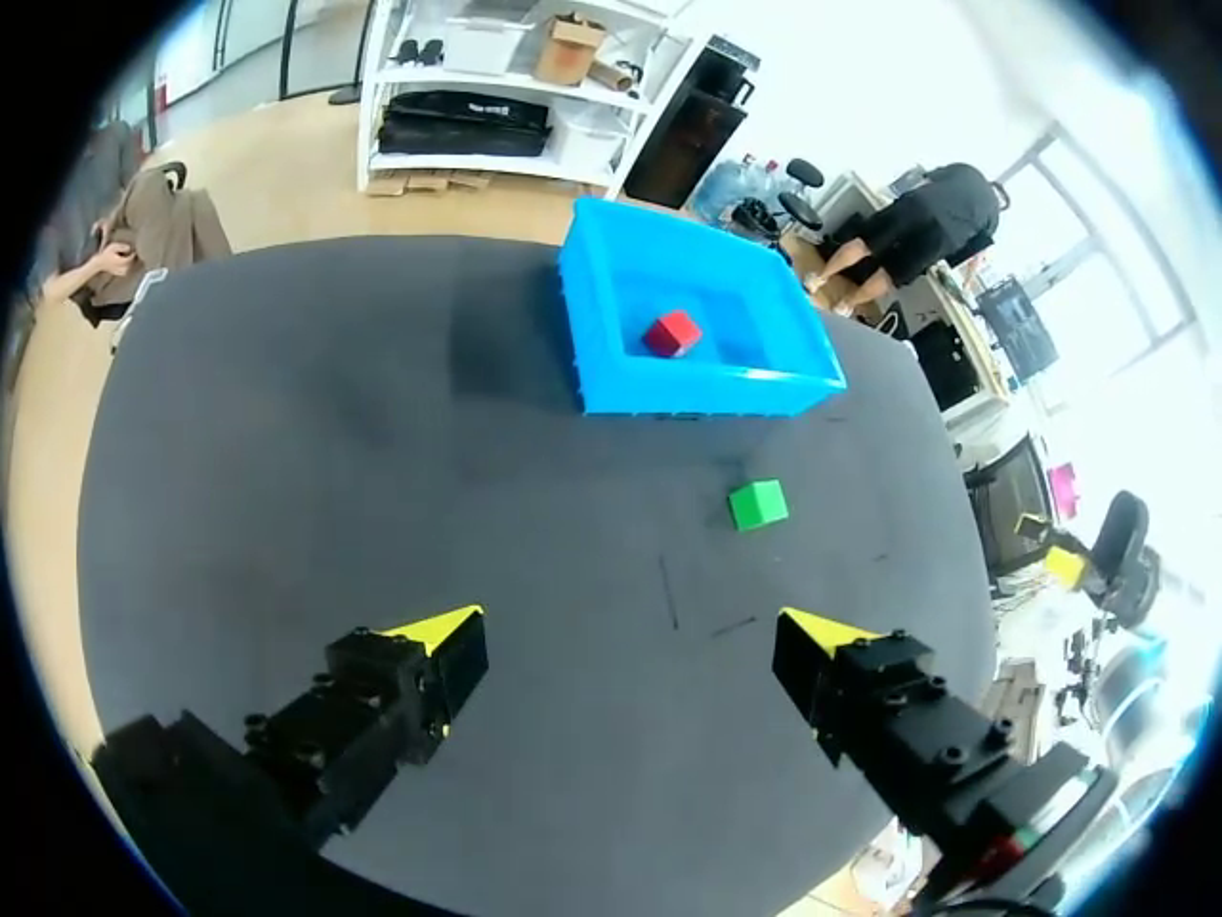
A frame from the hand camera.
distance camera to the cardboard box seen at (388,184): 107.8cm.
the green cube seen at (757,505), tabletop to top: 3.0cm.
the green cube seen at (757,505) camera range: 27.6cm.
